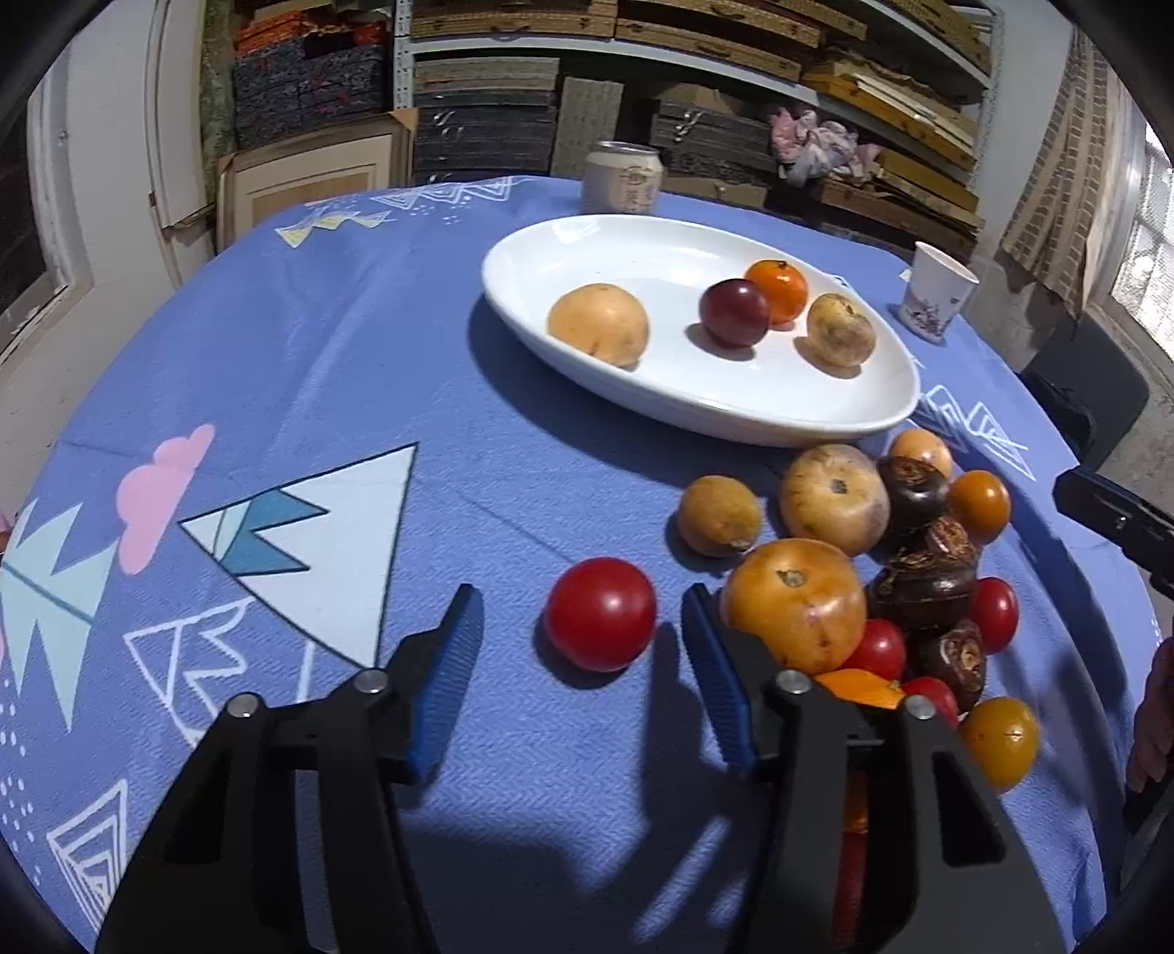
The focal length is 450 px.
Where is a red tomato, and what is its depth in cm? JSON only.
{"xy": [601, 613], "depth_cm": 10.9}
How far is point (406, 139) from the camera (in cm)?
86.7
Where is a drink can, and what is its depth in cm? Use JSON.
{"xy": [623, 176], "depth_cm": 28.8}
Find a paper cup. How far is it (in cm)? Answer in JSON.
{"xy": [935, 300], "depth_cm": 29.6}
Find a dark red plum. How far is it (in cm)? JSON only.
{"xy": [734, 312], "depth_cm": 20.6}
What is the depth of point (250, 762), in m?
0.047
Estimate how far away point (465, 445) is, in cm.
17.4
